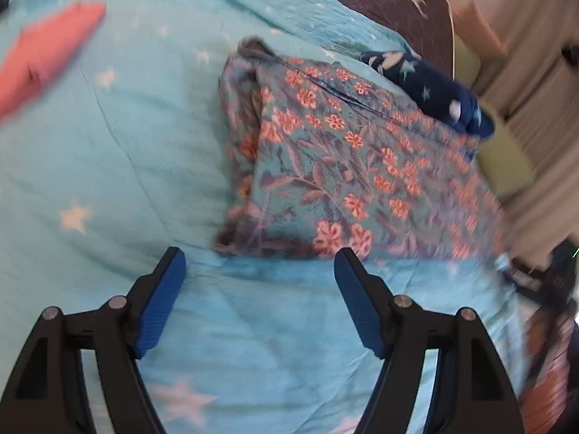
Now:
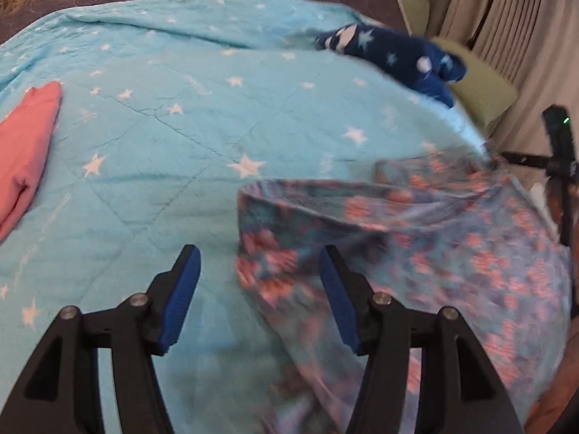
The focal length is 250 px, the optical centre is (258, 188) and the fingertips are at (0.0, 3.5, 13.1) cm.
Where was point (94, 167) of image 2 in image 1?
[106, 80]
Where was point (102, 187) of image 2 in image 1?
[106, 101]
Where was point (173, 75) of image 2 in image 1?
[213, 31]
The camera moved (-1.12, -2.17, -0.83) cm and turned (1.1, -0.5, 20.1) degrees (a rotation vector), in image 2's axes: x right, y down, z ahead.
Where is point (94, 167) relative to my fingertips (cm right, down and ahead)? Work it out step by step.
In image 1: (106, 80)
Lens distortion: too large to triangulate
Depth by eye ≈ 18.7 cm
Right of the camera ≈ -14.6 cm
Down from the camera ≈ -1.9 cm
Offset = (right, down, depth) - fingertips = (-14.6, -1.9, 18.7) - (0.0, 3.5, 13.1) = (-14.6, -5.4, 5.6) cm
Is that point where the fingertips would close? no
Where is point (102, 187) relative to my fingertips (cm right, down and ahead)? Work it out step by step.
In image 1: (106, 101)
Lens distortion: too large to triangulate
Depth by eye ≈ 17.3 cm
Right of the camera ≈ -12.6 cm
Down from the camera ≈ -0.1 cm
Offset = (right, down, depth) - fingertips = (-12.6, -0.1, 17.3) - (0.0, 3.5, 13.1) = (-12.6, -3.6, 4.2) cm
Is that point where the fingertips would close? no
